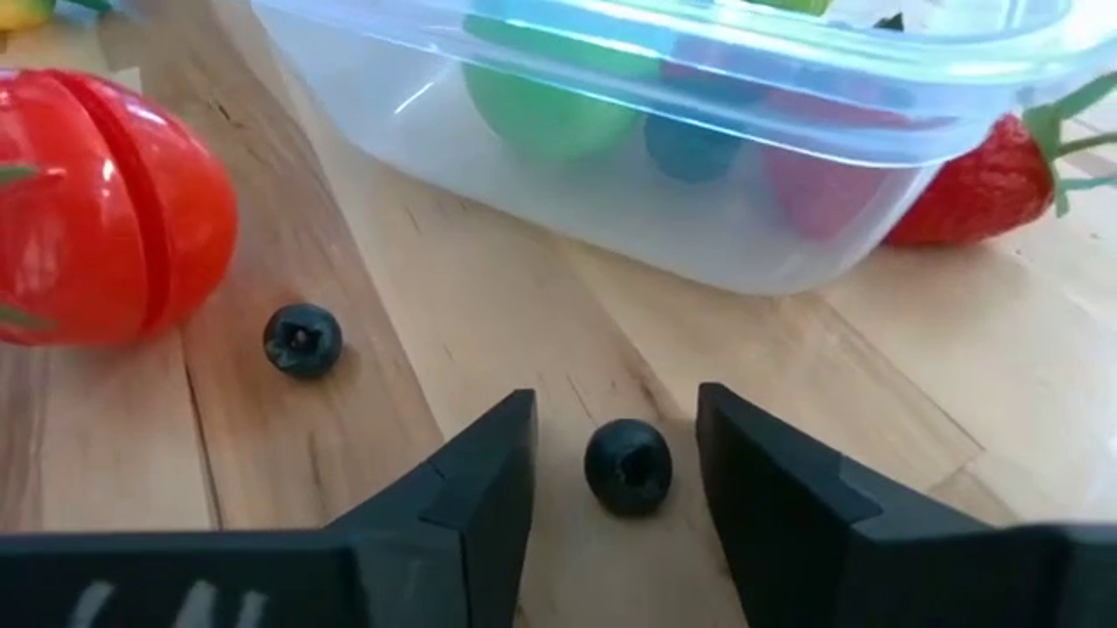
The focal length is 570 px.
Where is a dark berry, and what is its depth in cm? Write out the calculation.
Pixel: (625, 461)
Opposite edges: (628, 419), (628, 515)
Apparent size = 515 − 419 = 96 px
Real size ≈ 1.7 cm
Distance = focal length × real size / apparent size = 570 × 1.7 / 96 = 10.1 cm
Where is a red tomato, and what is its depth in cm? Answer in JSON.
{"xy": [117, 224], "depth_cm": 10.1}
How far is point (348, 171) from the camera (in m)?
0.16
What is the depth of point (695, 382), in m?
0.11
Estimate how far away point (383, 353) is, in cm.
12.1
